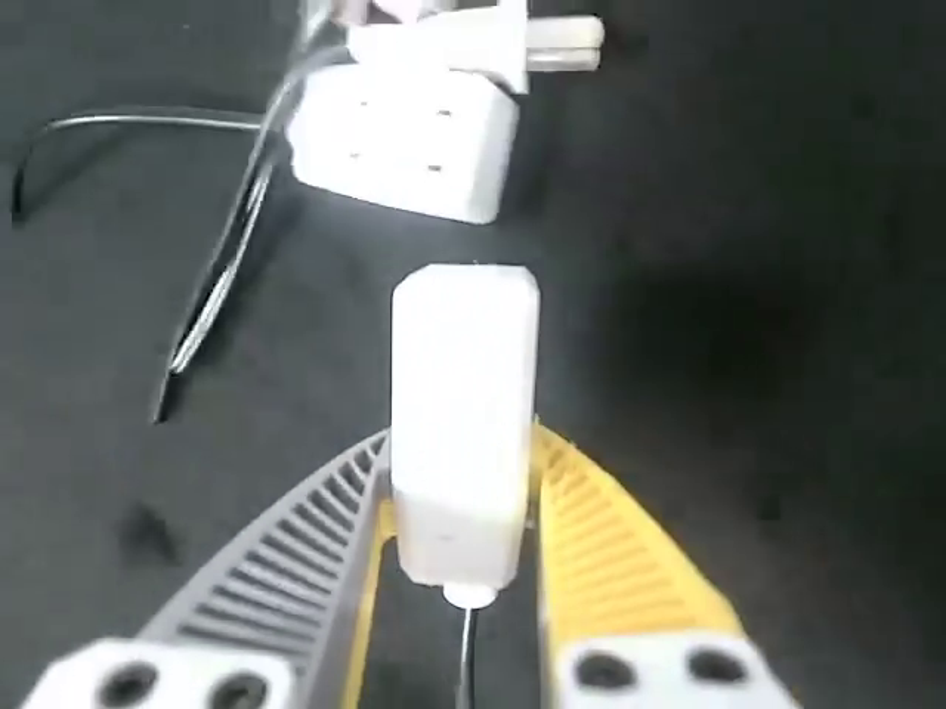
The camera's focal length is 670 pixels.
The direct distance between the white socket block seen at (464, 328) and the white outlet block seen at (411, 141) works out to 6.3 centimeters.
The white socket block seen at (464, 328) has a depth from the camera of 10.5 centimeters.
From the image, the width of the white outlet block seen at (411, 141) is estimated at 3.0 centimeters.
